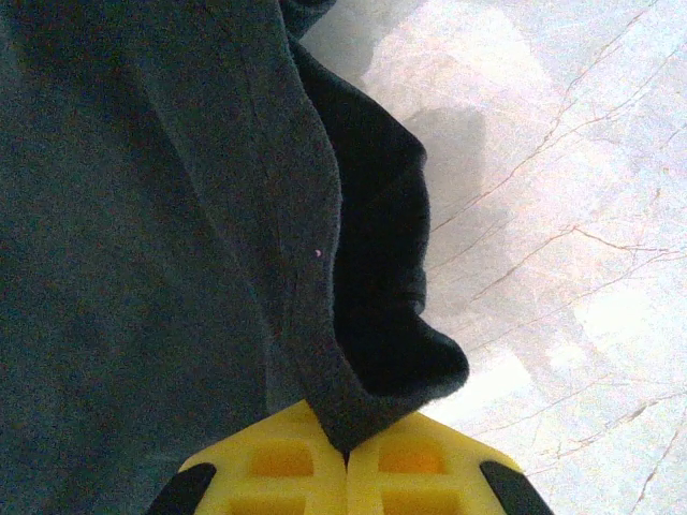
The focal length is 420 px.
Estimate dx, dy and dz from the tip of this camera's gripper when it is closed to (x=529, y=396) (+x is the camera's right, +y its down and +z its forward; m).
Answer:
(0.065, 0.013, 0.053)

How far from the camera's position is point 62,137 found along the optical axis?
15.9 centimetres

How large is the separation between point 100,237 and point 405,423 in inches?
5.72

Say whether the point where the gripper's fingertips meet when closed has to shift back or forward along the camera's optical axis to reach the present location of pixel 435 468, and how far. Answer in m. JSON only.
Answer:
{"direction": "back", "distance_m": 0.024}

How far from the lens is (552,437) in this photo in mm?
148

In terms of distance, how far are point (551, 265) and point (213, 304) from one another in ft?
0.394

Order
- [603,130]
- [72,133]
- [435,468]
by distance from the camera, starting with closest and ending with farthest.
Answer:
[435,468] < [603,130] < [72,133]

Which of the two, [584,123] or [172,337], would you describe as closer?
[584,123]

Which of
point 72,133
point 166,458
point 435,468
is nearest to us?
point 435,468

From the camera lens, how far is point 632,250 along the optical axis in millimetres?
128

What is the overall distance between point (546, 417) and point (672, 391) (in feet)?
0.129

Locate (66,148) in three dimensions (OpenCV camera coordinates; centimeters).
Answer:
(-10.4, -4.2, 16.0)

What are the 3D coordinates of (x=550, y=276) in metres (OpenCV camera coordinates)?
(0.068, 0.006, 0.135)

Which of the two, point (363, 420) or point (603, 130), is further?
point (603, 130)

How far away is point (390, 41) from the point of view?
127 mm

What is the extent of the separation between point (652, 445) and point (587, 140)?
0.345ft

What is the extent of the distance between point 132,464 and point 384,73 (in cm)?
19.2

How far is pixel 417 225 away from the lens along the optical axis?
0.135m

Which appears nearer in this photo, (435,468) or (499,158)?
(435,468)

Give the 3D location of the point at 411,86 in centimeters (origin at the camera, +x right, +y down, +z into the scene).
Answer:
(2.3, -5.3, 12.9)

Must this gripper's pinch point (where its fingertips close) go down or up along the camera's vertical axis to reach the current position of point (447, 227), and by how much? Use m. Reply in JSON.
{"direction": "up", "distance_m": 0.045}

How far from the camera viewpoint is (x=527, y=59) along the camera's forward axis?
121 millimetres

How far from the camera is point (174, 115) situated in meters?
0.136

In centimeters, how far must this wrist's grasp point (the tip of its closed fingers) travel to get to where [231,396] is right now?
9.1

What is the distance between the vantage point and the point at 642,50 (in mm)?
115

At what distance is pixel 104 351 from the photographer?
0.582 ft

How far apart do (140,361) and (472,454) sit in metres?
0.153
